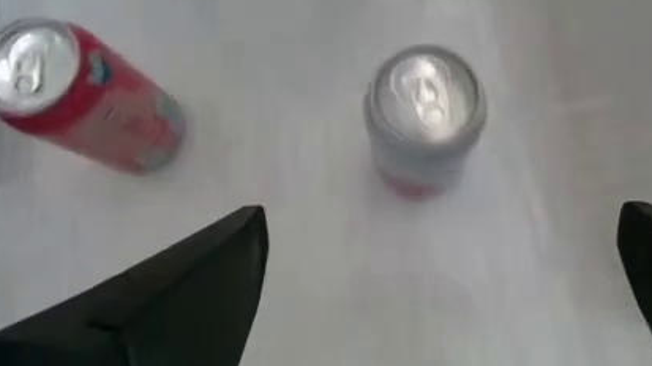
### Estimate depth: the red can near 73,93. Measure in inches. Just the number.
11.0

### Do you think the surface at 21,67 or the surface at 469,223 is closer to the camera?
surface at 21,67

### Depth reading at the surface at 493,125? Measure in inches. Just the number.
14.4

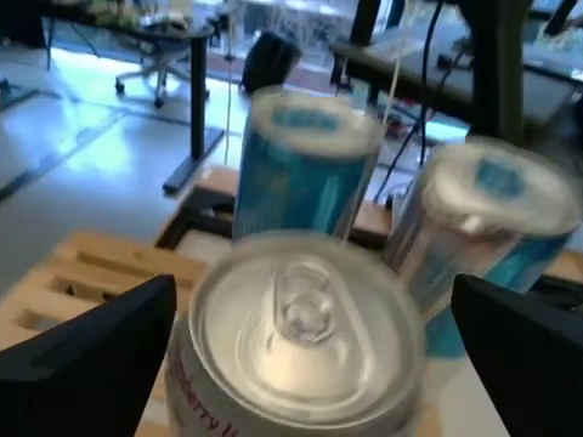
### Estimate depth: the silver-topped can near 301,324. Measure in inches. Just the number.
3.5

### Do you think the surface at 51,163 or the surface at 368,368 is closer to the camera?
surface at 368,368

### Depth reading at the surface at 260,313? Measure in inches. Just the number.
3.5

